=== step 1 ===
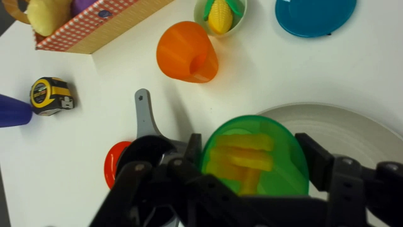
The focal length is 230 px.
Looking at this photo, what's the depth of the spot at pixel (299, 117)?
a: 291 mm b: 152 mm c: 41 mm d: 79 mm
a
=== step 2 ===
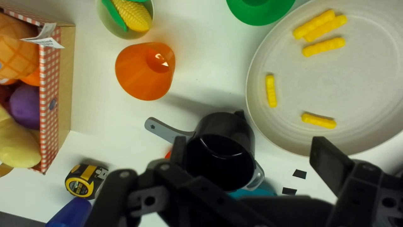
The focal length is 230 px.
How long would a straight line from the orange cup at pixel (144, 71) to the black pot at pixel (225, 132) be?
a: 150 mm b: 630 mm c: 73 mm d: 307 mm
a
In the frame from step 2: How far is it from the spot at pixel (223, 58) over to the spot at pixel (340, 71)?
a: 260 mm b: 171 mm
b
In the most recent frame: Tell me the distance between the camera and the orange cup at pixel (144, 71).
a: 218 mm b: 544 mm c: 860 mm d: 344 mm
d
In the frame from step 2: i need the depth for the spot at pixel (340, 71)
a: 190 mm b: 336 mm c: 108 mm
b
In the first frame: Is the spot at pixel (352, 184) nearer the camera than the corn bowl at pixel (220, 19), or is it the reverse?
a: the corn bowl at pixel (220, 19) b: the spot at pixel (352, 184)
b
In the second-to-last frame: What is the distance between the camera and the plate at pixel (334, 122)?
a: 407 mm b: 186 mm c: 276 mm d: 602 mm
c
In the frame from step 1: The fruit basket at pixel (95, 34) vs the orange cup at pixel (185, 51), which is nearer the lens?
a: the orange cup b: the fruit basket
a
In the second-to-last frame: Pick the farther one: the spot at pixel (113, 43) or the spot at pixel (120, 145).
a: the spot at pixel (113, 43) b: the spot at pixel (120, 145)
a
